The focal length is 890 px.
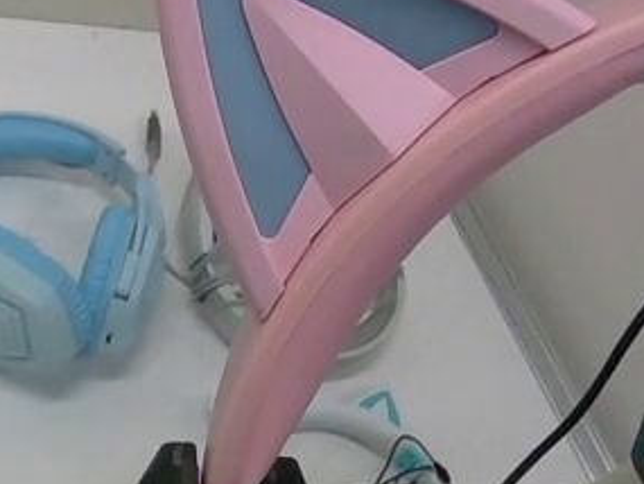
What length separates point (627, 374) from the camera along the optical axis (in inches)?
34.75

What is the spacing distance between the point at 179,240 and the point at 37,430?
22.1 centimetres

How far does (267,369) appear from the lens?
0.11 metres

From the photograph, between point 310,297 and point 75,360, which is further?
point 75,360

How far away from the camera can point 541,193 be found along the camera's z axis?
98.0 cm

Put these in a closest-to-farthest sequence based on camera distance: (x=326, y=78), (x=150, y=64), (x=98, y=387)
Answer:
1. (x=326, y=78)
2. (x=98, y=387)
3. (x=150, y=64)

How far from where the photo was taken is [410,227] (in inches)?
4.34

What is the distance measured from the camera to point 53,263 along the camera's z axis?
21.74 inches

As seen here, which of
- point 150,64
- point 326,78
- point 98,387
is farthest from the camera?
point 150,64

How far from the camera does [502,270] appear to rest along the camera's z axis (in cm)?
95.4

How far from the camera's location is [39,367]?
22.02 inches

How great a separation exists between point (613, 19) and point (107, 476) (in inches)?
21.42

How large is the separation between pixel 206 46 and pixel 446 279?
2.628ft

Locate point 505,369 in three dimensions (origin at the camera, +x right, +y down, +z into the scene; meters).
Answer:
(0.175, 0.124, 0.856)

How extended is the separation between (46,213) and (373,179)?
629mm

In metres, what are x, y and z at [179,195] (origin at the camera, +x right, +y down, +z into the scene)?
(-0.124, -0.039, 0.778)

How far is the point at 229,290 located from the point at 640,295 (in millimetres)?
432

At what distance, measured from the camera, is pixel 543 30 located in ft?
0.35

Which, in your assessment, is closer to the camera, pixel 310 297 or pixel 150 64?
pixel 310 297

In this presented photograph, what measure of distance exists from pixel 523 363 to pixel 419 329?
121mm

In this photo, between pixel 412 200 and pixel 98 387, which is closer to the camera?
pixel 412 200

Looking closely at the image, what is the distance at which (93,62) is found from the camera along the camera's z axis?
2.731 feet

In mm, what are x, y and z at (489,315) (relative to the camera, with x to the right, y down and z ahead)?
(165, 75, 892)
